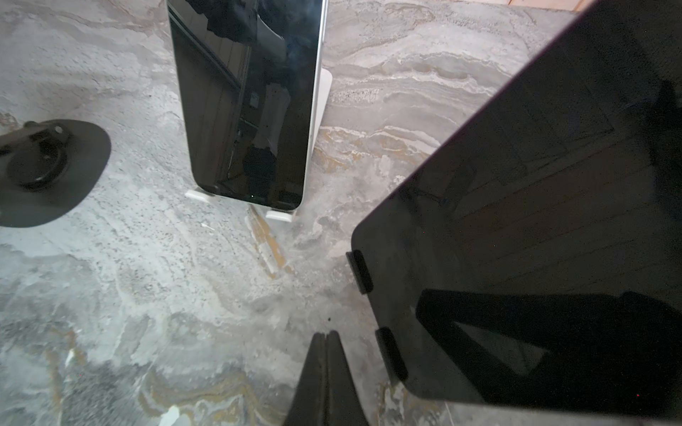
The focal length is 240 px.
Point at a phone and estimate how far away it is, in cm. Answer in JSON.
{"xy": [247, 48], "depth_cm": 10.7}
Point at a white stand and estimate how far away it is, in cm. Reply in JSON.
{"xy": [197, 194], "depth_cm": 14.4}
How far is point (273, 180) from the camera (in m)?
0.137
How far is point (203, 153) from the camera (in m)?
0.136
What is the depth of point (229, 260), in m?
0.146
